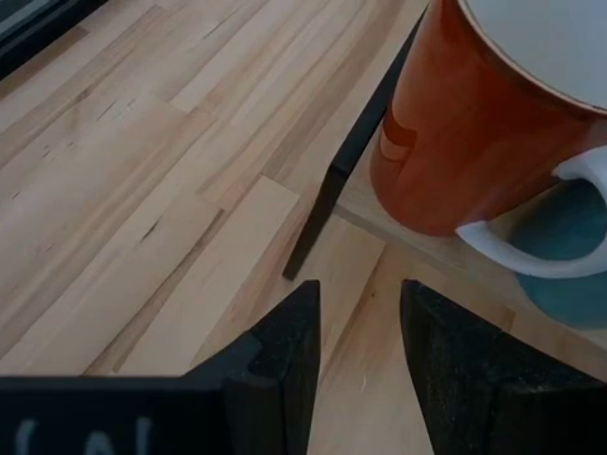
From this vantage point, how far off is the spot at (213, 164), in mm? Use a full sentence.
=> The distance between the camera and the spot at (213, 164) comes out to 383 millimetres.
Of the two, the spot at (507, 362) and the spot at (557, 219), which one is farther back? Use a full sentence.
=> In terms of distance to the camera, between the spot at (507, 362) and the spot at (557, 219) the larger belongs to the spot at (557, 219).
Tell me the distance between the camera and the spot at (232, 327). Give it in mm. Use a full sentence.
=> From the viewpoint of this photo, the spot at (232, 327) is 329 millimetres away.
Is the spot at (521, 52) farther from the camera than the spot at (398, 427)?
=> No
